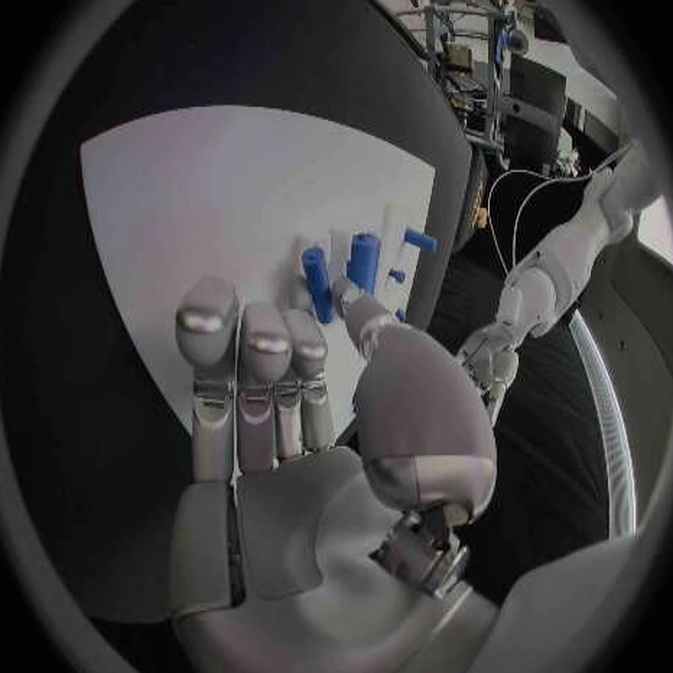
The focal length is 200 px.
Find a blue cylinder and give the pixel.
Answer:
(363, 257)
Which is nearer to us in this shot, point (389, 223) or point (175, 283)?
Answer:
point (175, 283)
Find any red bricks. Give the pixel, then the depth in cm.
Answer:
no red bricks in this image
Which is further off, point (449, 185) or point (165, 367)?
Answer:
point (449, 185)
